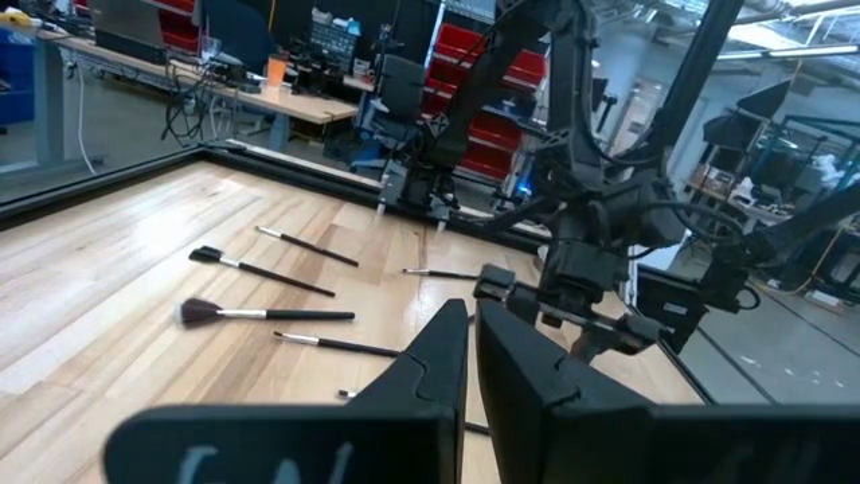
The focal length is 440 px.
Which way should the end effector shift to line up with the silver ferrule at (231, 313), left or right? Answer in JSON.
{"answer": "left"}
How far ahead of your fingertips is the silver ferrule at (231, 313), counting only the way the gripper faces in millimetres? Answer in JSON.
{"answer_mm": 240}
